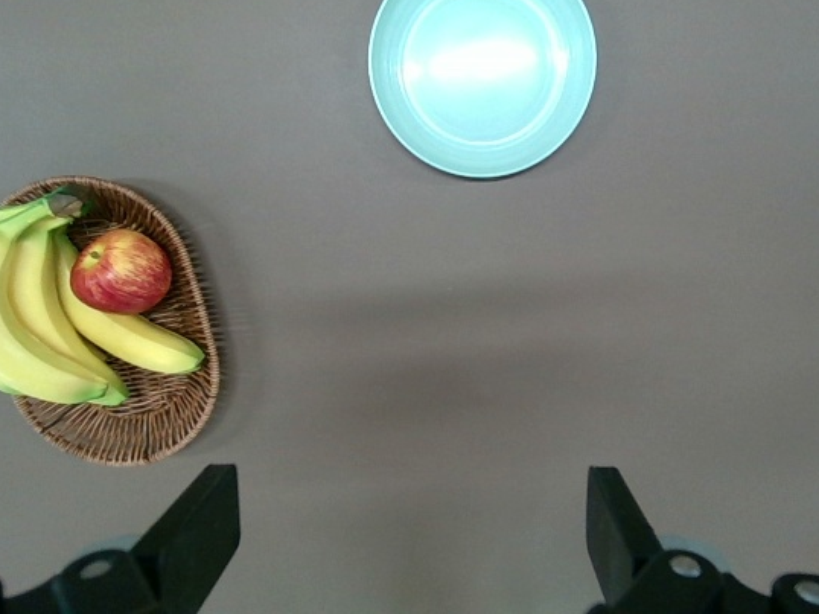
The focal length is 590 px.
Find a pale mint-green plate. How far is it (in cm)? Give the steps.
Position in the image: (483, 43)
Endpoints: (369, 59), (595, 59)
Size in the image = 595 - 369 = 226 px
Real size: about 19.6 cm
Distance = focal length * real size / size in the image = 590 * 19.6 / 226 = 51.2 cm
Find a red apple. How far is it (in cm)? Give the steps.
Position in the image: (121, 271)
Endpoints: (90, 305), (154, 242)
Size in the image = sqrt((154 - 90)^2 + (305 - 242)^2) = 90 px
Real size: about 7.3 cm
Distance = focal length * real size / size in the image = 590 * 7.3 / 90 = 47.9 cm
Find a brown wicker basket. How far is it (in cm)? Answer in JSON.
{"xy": [165, 412], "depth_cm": 57.7}
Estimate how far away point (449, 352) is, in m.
0.57
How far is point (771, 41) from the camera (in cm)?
52.5
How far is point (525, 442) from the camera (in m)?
0.59
